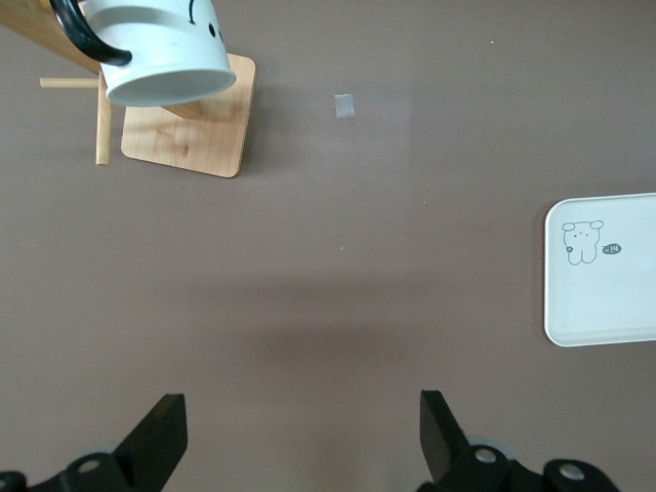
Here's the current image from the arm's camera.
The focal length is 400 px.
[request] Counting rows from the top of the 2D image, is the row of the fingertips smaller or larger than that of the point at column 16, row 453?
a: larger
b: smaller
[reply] b: smaller
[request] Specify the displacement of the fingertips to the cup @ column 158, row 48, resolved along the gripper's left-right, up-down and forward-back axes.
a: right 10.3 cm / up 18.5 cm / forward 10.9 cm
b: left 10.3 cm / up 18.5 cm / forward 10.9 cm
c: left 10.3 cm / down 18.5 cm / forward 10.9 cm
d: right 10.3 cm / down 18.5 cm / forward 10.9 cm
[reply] b: left 10.3 cm / up 18.5 cm / forward 10.9 cm
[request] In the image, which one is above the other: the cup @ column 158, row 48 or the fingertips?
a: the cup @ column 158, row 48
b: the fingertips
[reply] a: the cup @ column 158, row 48
